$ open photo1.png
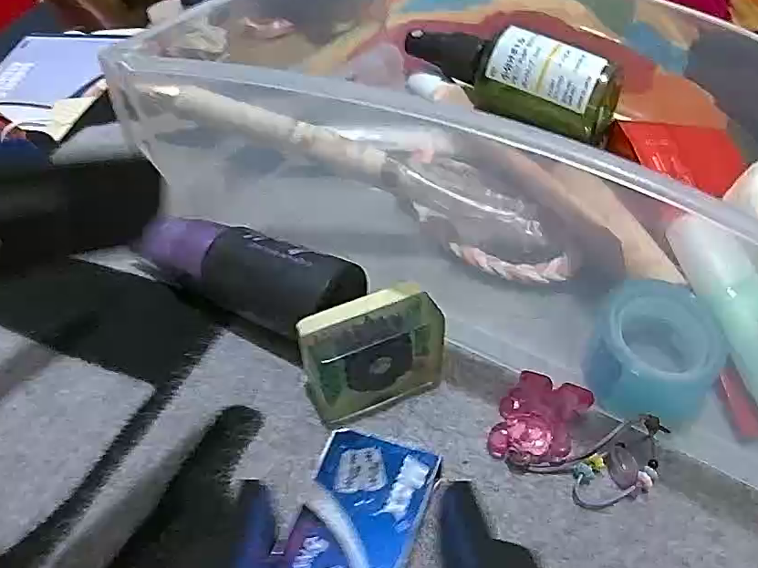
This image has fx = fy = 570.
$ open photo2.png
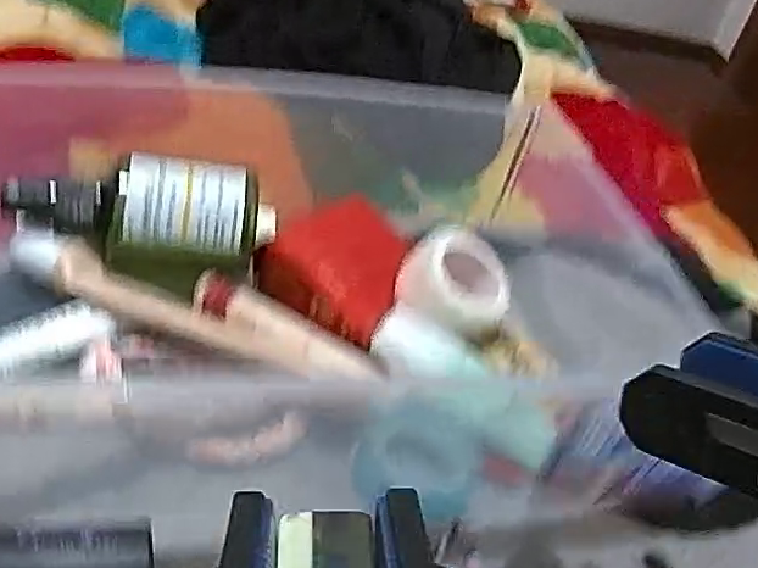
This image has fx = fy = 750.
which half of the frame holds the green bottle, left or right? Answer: Left
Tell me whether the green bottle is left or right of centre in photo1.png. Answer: Right
